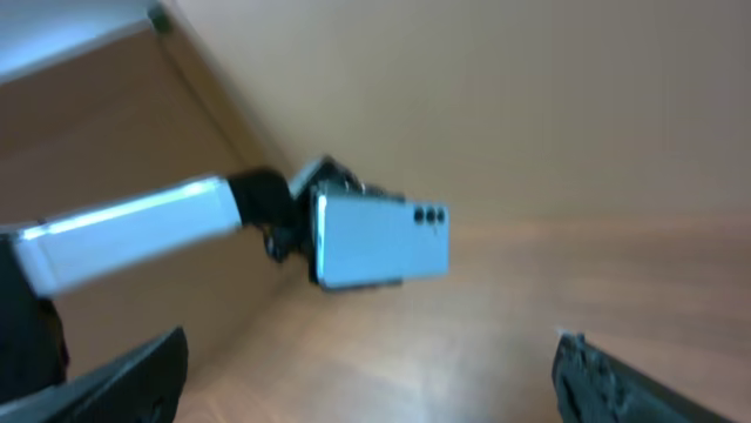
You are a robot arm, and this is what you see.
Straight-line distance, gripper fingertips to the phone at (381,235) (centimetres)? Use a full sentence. The distance separating the phone at (381,235) from the fingertips is 23.2 centimetres.
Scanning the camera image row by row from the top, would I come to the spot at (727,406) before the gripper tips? No.
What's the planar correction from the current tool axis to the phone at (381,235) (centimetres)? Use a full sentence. Aligning the claw with the phone at (381,235) in the gripper frame takes 0.7 centimetres right and 8.4 centimetres down.
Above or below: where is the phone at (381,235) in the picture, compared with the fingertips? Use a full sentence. In the picture, the phone at (381,235) is above the fingertips.
